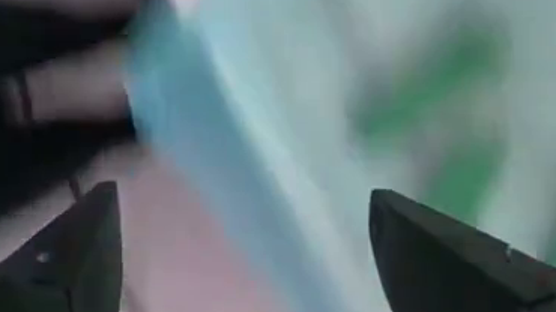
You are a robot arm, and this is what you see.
The camera's distance to the spot at (208,78) comes out to 28.6 centimeters.
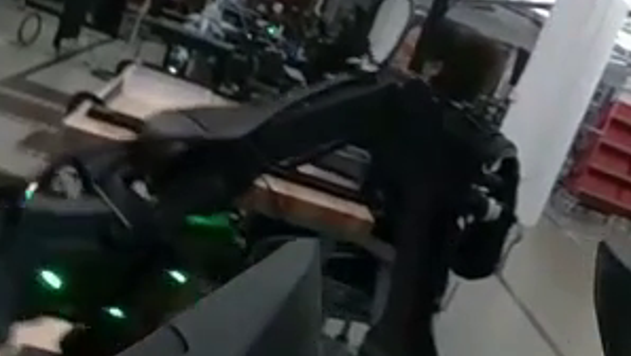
The camera's distance to the spot at (166,28) comes out to 295.0 centimeters.
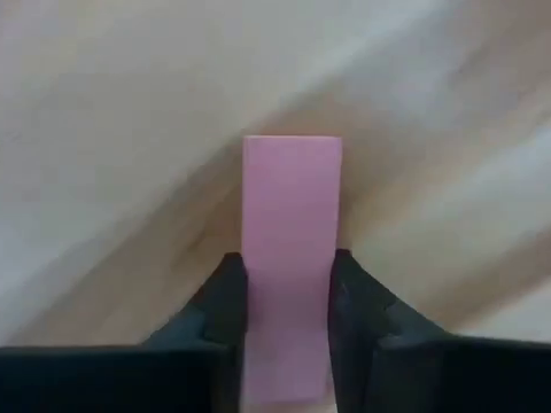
The camera's distance to the spot at (338,342) comes out to 7.1 centimeters.
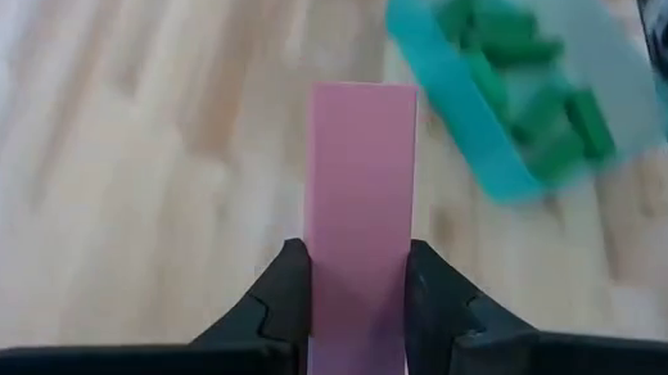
The camera's distance to the spot at (16,276) comes out to 28.5 centimeters.
